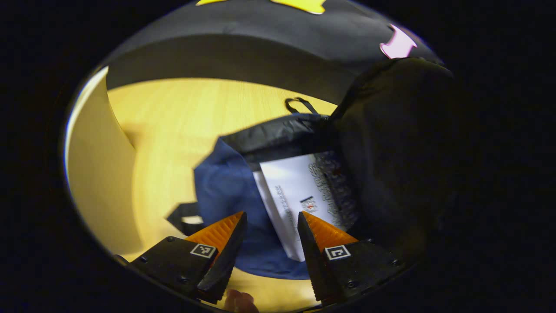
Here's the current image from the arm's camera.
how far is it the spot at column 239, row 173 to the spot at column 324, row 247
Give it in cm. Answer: roughly 15.3 cm
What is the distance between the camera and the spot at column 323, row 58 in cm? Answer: roughly 26.3 cm
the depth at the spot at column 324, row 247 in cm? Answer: roughly 7.5 cm
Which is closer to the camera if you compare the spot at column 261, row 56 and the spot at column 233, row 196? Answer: the spot at column 233, row 196
